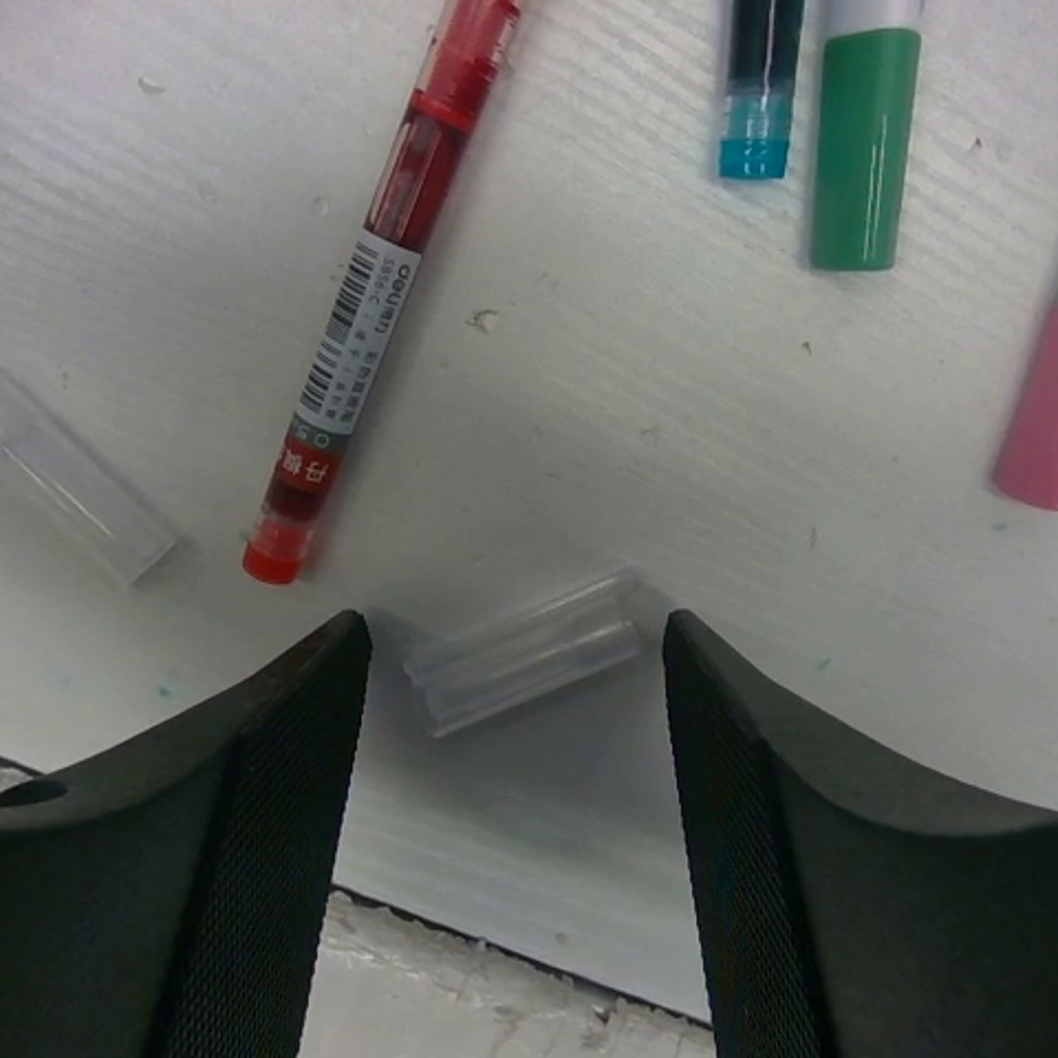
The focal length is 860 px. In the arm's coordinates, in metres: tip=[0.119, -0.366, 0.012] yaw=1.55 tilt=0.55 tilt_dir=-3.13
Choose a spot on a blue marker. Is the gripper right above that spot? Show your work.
Blue marker: pixel (761, 82)
Going straight down, the gripper lands at: (505, 663)
Gap right in the picture ≈ 0.035 m
Gap up in the picture ≈ 0.092 m
Picture right, in the arm's axes = (cos(yaw), sin(yaw)) = (cos(1.55), sin(1.55)) = (0.021, 1.000)
Picture up, in the arm's axes = (-sin(yaw), cos(yaw)) = (-1.000, 0.021)
Move = gap right × picture right + gap up × picture up = 0.035 × (0.021, 1.000) + 0.092 × (-1.000, 0.021) = (-0.091, 0.037) m
New position = tip + move = (0.119, -0.366) + (-0.091, 0.037) = (0.028, -0.329) m
Length of the move = √((-0.091)² + 0.037²) = 0.098 m
Lined up (within 0.02 m)? 0.098 ≥ 0.02, so no
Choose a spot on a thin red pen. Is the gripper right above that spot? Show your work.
Thin red pen: pixel (446, 100)
Going straight down, the gripper lands at: (505, 663)
Gap right in the picture ≈ -0.008 m
Gap up in the picture ≈ 0.089 m
Picture right, in the arm's axes = (cos(yaw), sin(yaw)) = (cos(1.55), sin(1.55)) = (0.021, 1.000)
Picture up, in the arm's axes = (-sin(yaw), cos(yaw)) = (-1.000, 0.021)
Move = gap right × picture right + gap up × picture up = -0.008 × (0.021, 1.000) + 0.089 × (-1.000, 0.021) = (-0.089, -0.006) m
New position = tip + move = (0.119, -0.366) + (-0.089, -0.006) = (0.030, -0.372) m
Length of the move = √((-0.089)² + (-0.006)²) = 0.089 m
Lined up (within 0.02 m)? 0.089 ≥ 0.02, so no
